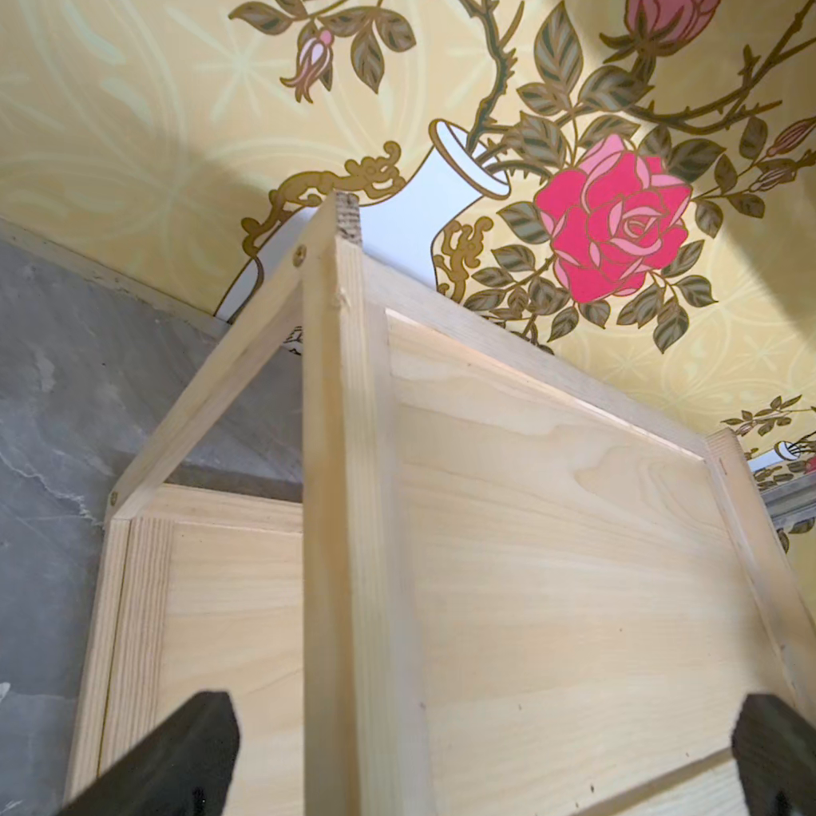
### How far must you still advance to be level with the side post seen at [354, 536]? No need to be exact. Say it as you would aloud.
forty millimetres

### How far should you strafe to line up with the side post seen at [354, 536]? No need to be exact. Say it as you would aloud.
twenty-nine millimetres left

